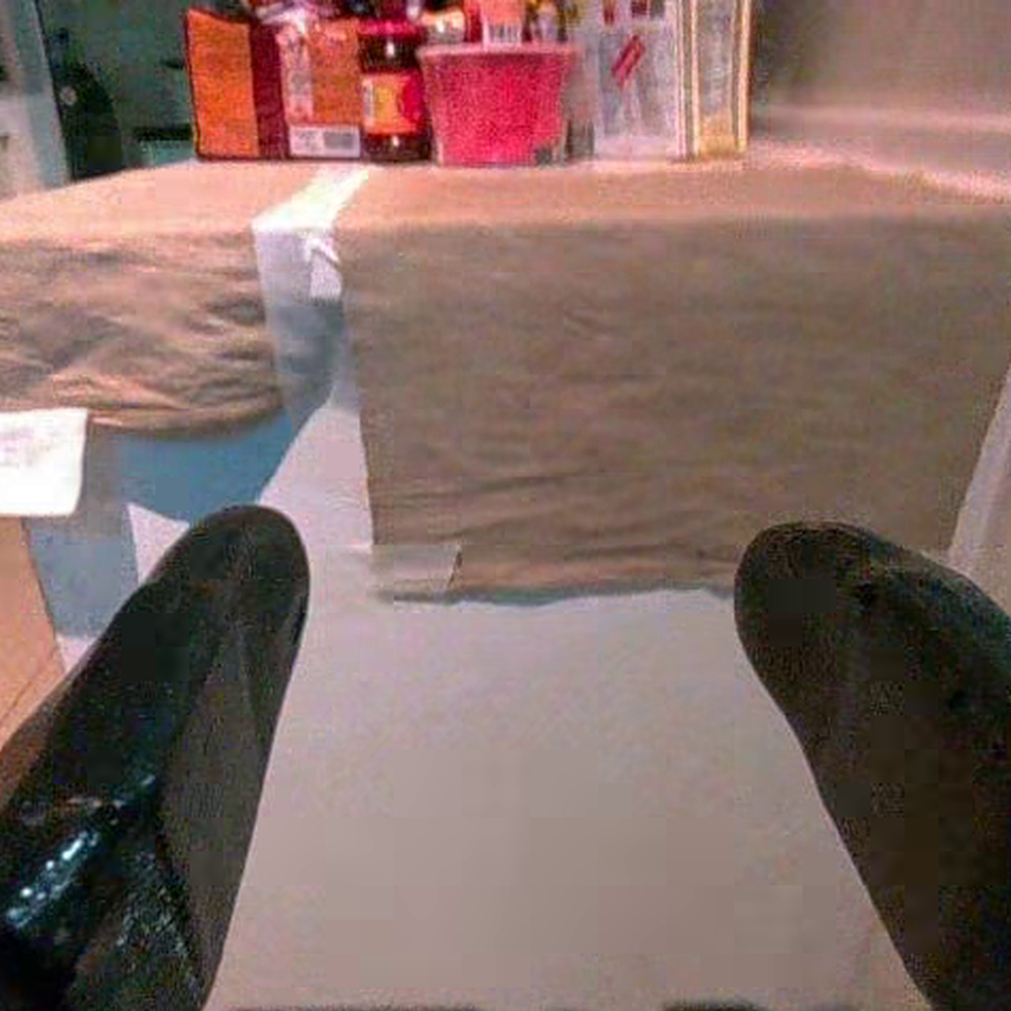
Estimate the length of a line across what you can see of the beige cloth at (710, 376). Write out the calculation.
True span ≈ 29.6 cm
Endpoints: (360, 382), (1003, 372)
Apparent span = √((1003 - 360)² + (382 - 372)²) = 643 px
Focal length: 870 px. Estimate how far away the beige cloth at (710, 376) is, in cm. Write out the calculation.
Distance = focal length × true span / apparent span = 870 × 29.6 / 643 = 40.0 cm
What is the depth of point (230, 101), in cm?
74.8
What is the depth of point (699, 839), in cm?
54.9
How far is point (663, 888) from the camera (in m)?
0.571
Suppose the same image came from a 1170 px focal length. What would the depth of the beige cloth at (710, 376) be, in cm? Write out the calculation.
Distance = focal length × true span / apparent span = 1170 × 29.6 / 643 = 53.9 cm
